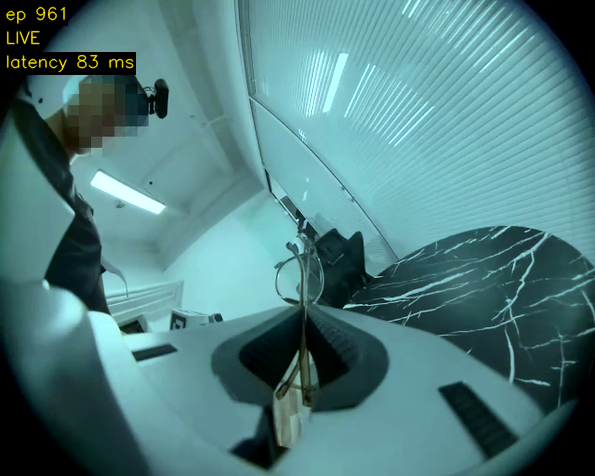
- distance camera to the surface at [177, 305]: 8 feet.
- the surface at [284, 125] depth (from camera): 3 feet.
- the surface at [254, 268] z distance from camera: 8 feet.
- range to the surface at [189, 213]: 9 feet.
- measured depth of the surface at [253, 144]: 5 feet.
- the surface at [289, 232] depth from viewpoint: 9 feet.
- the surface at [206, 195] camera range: 9 feet.
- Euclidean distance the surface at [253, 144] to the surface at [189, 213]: 8 feet.
